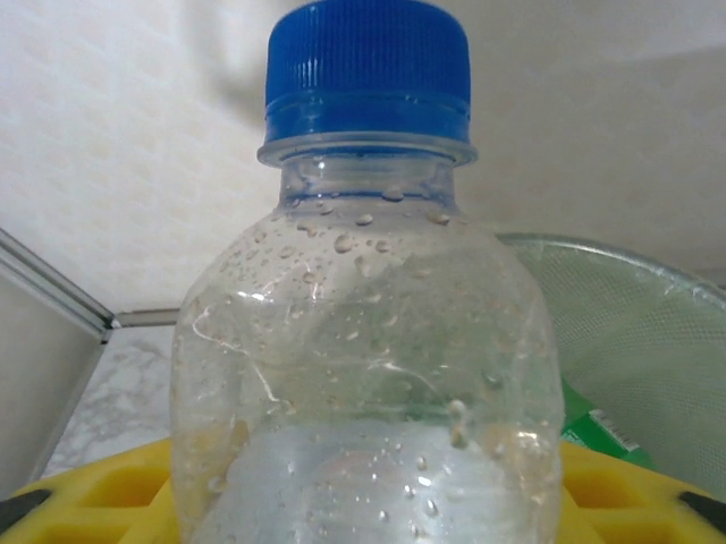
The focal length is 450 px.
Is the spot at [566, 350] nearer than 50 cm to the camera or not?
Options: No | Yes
Yes
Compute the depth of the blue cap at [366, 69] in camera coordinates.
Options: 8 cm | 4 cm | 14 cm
8 cm
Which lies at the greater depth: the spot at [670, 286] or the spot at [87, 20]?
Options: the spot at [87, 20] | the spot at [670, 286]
the spot at [87, 20]
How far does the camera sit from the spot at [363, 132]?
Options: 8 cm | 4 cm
8 cm
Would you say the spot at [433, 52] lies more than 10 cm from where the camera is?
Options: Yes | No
No
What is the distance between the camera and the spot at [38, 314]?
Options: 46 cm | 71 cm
71 cm
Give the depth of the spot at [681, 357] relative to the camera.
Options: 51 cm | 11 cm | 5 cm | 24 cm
24 cm
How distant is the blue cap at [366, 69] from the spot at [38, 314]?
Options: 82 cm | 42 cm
82 cm
